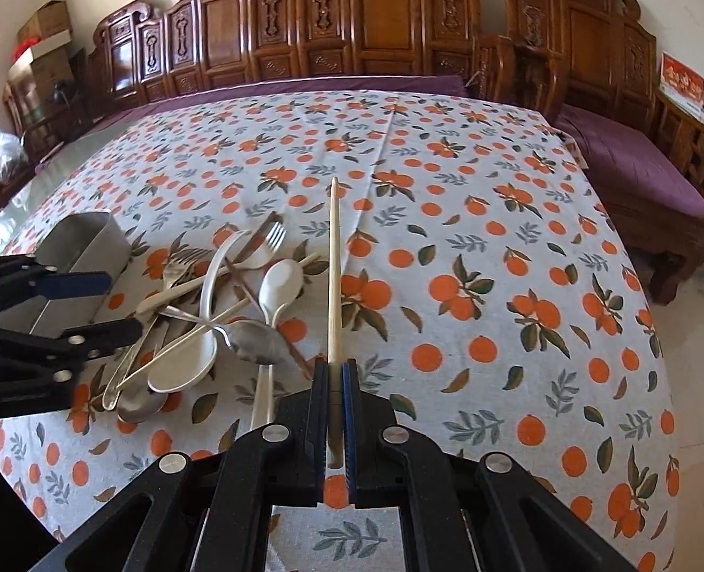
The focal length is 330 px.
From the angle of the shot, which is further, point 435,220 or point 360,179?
point 360,179

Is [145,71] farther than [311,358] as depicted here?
Yes

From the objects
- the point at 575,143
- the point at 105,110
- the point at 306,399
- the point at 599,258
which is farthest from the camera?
the point at 105,110

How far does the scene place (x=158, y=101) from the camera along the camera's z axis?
48.75 inches

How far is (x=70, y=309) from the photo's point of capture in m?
0.22

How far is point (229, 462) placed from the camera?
2.53 inches

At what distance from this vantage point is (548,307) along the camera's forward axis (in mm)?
232

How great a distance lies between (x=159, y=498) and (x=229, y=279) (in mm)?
234

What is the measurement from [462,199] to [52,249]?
483 millimetres

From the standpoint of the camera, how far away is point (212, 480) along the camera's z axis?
0.07m

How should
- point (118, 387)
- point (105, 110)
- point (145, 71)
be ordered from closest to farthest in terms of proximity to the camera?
point (118, 387) < point (145, 71) < point (105, 110)

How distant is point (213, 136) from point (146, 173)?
0.441 ft

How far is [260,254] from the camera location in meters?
0.28

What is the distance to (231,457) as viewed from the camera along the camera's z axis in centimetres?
6.6

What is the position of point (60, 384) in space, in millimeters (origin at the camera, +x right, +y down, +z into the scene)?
(-131, 45, 100)

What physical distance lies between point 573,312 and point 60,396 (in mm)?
343

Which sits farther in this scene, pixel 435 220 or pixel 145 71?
pixel 145 71

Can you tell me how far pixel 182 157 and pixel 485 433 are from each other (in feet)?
1.78

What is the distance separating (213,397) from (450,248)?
0.735 feet

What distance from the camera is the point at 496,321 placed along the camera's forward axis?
22.8 cm

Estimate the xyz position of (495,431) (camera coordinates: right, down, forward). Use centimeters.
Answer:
(9.0, 8.9, 17.6)

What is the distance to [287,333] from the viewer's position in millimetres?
232

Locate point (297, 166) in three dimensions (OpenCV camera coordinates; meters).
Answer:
(-0.066, -0.149, 0.388)
